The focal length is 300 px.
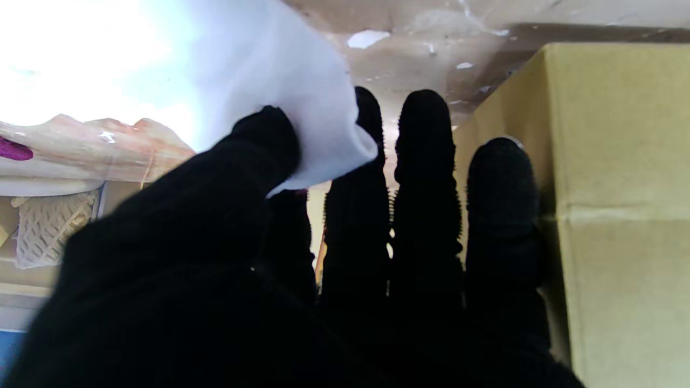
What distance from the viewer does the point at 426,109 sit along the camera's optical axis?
109 millimetres

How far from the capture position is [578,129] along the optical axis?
11.1cm

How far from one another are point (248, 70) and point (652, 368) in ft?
0.621

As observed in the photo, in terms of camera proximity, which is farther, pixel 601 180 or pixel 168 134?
pixel 168 134

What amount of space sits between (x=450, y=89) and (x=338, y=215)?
97 mm

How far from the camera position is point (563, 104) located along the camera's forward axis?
112mm

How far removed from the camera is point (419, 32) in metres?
0.118

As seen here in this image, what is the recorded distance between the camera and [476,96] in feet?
0.527

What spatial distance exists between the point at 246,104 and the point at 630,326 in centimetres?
16.9

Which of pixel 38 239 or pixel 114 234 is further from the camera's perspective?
pixel 38 239

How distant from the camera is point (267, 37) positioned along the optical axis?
0.112 m

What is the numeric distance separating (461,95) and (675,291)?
120mm

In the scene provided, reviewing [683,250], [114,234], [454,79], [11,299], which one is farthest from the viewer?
[11,299]

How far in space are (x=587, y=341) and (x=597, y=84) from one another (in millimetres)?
96

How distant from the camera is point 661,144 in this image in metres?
0.109

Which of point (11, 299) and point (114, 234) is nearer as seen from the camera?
point (114, 234)

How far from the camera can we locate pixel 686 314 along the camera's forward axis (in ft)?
0.339

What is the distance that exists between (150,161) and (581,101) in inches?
17.77

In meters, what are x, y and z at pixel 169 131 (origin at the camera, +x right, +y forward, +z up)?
(-0.160, 0.262, 0.053)

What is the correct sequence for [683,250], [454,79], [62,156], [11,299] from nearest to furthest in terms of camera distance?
[683,250] < [454,79] < [62,156] < [11,299]

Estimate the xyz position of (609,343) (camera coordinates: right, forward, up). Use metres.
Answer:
(0.095, 0.105, -0.056)

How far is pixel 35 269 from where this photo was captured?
1.922 ft

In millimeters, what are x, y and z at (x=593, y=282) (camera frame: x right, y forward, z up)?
(90, 107, -34)
